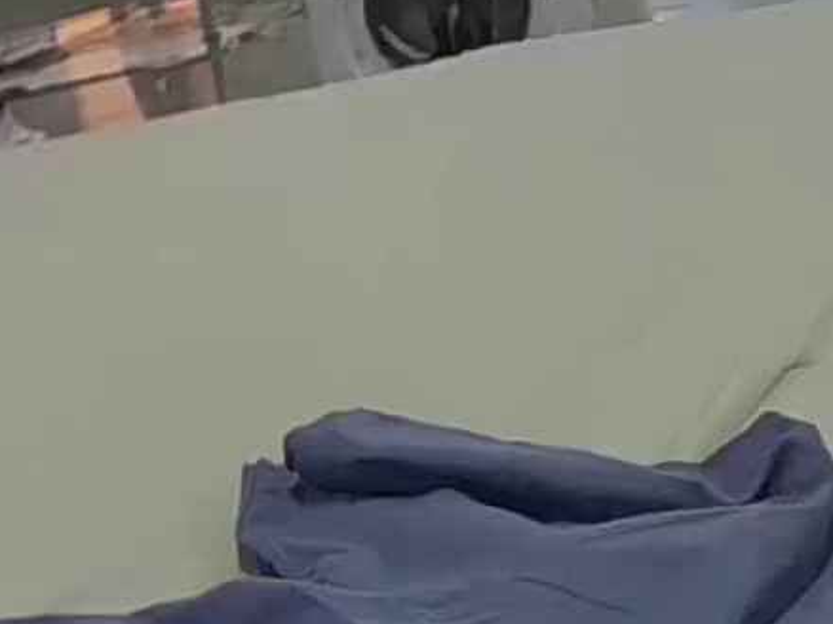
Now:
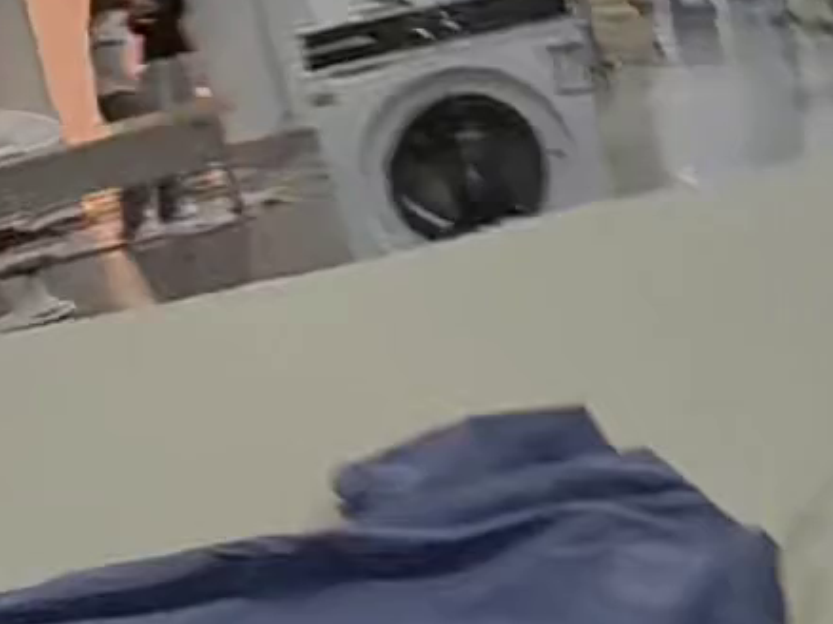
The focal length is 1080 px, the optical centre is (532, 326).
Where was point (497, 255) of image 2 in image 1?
[486, 82]
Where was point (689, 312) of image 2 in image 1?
[677, 142]
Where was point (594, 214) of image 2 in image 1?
[581, 43]
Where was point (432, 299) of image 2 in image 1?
[407, 121]
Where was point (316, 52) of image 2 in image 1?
out of view
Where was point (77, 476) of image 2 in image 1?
[24, 296]
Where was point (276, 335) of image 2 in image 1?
[242, 155]
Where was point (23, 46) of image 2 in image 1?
out of view
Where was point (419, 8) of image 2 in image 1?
out of view
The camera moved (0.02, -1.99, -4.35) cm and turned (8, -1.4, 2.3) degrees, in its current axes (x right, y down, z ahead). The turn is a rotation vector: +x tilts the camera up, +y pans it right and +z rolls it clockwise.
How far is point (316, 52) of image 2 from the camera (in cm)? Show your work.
Match in image 1: out of view, so can't triangulate
Estimated depth ≈ 220.8 cm
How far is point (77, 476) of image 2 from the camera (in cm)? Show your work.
Match in image 1: (24, 296)
Lens distortion: too large to triangulate
Estimated depth ≈ 75.3 cm
